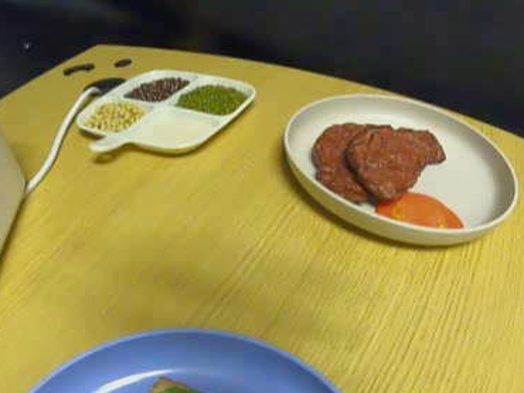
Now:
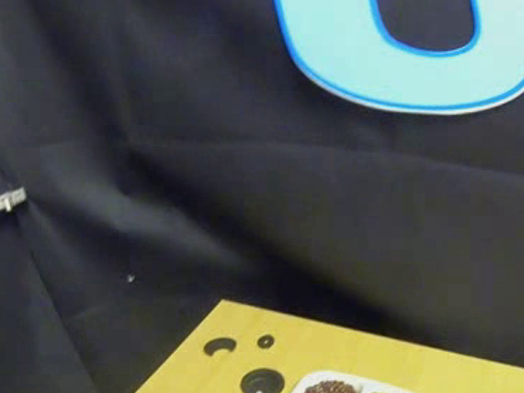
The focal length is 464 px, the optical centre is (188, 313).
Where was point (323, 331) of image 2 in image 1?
[183, 55]
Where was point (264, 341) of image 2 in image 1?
[121, 63]
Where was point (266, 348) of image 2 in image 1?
[121, 67]
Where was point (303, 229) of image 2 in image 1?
out of view
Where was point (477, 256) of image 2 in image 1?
out of view
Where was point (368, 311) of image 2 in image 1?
[233, 44]
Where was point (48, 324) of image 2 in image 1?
out of view
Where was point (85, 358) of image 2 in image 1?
out of view
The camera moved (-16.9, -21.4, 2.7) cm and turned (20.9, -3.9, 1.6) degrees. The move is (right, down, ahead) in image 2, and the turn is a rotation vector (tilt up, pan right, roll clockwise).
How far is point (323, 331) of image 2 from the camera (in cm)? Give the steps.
In image 1: (183, 55)
Lens distortion: too large to triangulate
Depth by eye: about 64.9 cm
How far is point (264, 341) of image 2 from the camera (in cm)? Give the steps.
In image 1: (121, 63)
Lens distortion: too large to triangulate
Depth by eye: about 65.3 cm
